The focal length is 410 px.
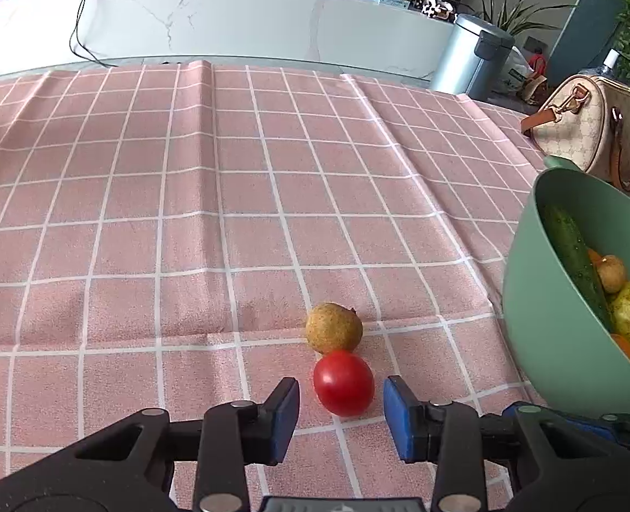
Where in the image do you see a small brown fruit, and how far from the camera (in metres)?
(332,328), 0.180 metres

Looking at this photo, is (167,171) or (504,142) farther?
(504,142)

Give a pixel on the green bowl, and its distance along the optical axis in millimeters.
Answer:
[548, 356], 170 millimeters

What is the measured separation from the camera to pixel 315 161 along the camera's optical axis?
307 millimetres

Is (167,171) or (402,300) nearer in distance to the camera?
(402,300)

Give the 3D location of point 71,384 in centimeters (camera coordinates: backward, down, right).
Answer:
(-15.2, 5.5, -11.0)

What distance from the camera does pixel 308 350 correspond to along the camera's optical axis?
0.193m

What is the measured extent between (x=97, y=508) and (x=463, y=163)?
38.3cm

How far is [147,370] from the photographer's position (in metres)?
0.167

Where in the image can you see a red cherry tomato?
(343, 384)

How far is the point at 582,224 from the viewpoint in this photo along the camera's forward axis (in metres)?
0.259

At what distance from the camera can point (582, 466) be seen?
0.179 feet

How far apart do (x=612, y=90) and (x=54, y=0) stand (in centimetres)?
159.7

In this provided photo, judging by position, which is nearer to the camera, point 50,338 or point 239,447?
point 239,447

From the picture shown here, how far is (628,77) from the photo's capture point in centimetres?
180.4

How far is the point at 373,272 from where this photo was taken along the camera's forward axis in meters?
0.237

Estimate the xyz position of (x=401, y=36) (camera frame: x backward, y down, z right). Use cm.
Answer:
(-151.7, -93.3, 34.7)

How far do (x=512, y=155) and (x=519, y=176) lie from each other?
0.136 ft

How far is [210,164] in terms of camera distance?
274 millimetres

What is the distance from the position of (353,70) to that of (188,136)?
1.455 m
